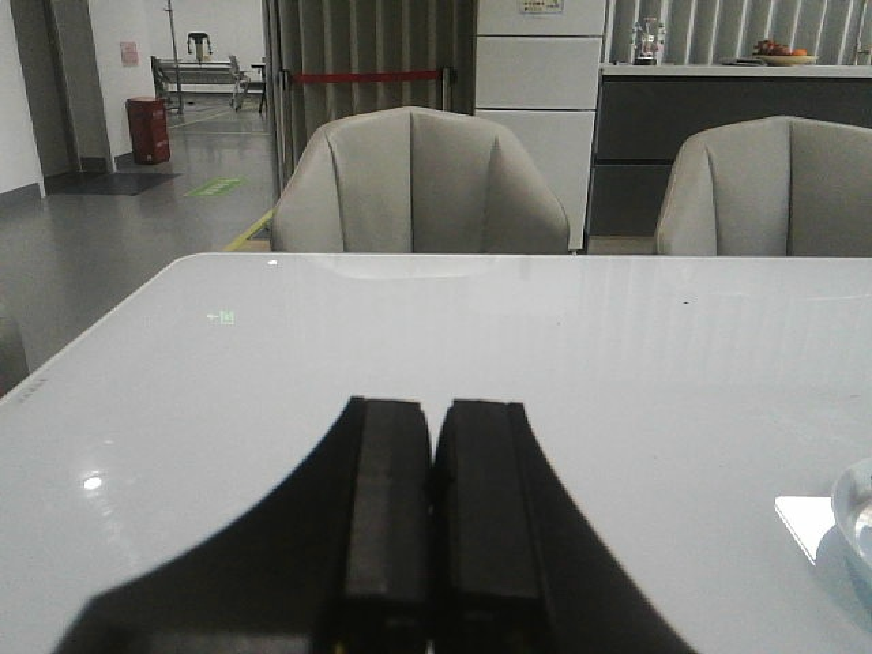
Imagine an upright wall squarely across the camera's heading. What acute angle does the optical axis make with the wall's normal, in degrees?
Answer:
~23 deg
